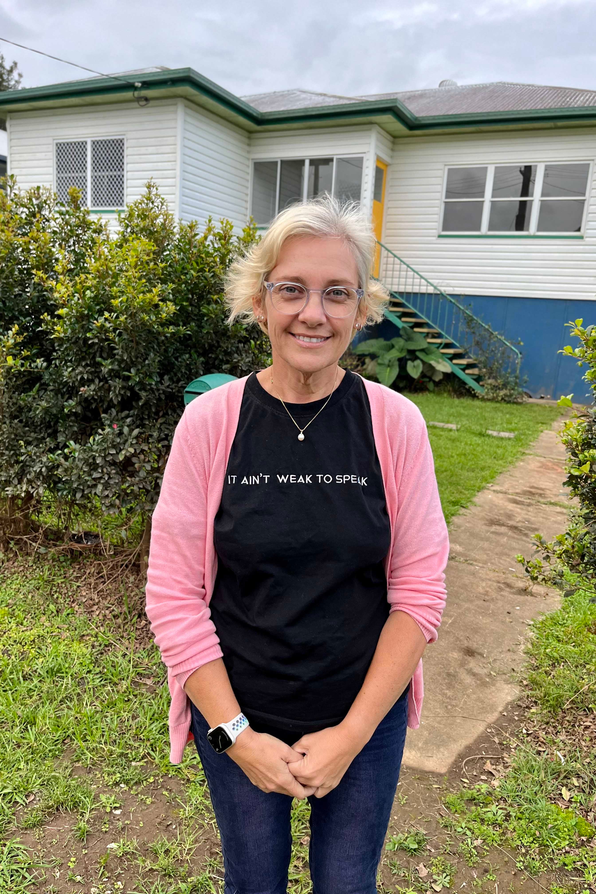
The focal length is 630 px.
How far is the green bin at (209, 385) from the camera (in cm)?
300.2
